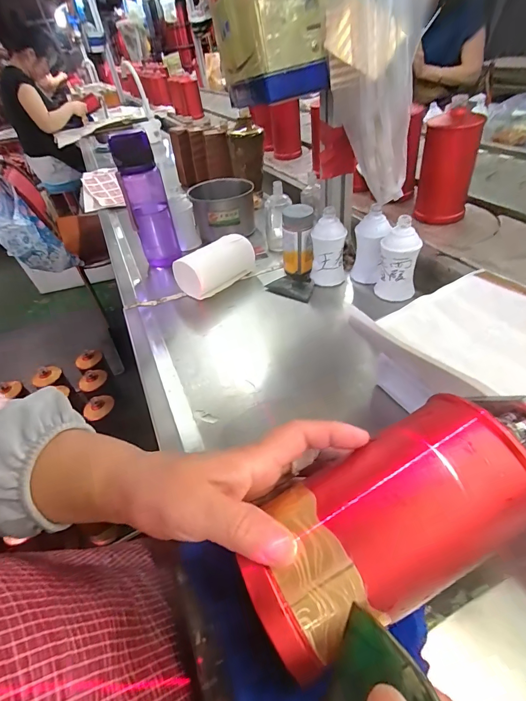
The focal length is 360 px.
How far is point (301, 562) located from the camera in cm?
18.3

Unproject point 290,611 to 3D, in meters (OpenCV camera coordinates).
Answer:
(0.013, 0.127, 0.174)

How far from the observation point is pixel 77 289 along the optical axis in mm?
2095

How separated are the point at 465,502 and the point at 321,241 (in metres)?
0.45

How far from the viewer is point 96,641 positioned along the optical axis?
0.20 meters

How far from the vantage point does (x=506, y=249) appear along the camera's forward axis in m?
0.58

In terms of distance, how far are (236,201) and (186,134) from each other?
1.513ft

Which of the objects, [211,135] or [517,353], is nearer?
[517,353]

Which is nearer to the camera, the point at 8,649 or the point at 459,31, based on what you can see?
the point at 8,649

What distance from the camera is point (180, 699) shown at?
0.756 ft

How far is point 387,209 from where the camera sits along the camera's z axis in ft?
2.43

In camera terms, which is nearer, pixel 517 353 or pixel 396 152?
pixel 517 353

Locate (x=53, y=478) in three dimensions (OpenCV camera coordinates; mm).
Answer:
(-134, 82, 228)

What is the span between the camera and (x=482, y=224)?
64.7cm

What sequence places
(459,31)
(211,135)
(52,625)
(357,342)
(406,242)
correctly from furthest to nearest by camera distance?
(459,31) → (211,135) → (357,342) → (406,242) → (52,625)

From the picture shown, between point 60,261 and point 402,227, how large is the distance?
1.24m

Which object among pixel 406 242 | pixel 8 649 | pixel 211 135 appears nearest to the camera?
pixel 8 649

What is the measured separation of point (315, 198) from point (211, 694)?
718 millimetres

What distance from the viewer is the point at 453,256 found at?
56.0 centimetres

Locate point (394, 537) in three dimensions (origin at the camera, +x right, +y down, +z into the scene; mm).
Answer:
(72, 102, 196)

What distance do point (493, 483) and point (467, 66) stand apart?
210.9 centimetres

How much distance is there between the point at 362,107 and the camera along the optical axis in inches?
17.54

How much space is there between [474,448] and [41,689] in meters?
0.24
